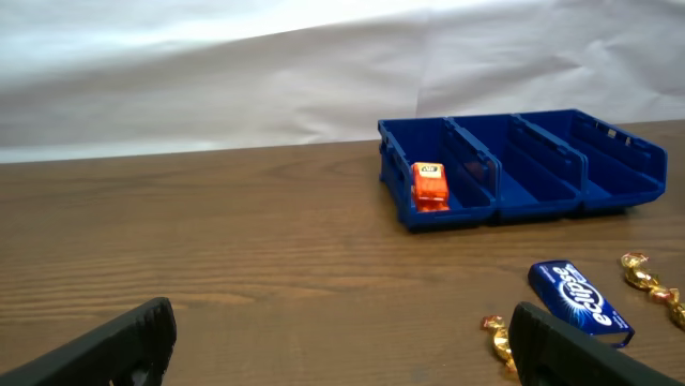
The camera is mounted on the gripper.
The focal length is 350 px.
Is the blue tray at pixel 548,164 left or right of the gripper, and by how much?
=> Probably 243 mm to the right.
